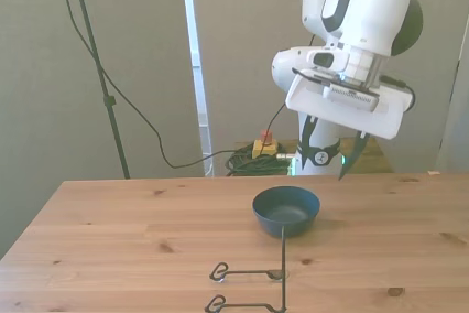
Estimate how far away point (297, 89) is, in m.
0.726
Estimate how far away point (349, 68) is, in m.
0.678
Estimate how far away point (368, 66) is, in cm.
67.2
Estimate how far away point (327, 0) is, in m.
0.727
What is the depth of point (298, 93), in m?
0.730
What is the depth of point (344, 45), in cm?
68.0
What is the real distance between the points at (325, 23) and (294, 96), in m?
0.130
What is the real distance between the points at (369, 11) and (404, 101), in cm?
15.8
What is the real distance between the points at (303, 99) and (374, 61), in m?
0.129
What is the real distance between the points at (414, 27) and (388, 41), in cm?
11.6
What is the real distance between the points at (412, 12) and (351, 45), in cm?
16.1
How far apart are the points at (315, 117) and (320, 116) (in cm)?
0.9
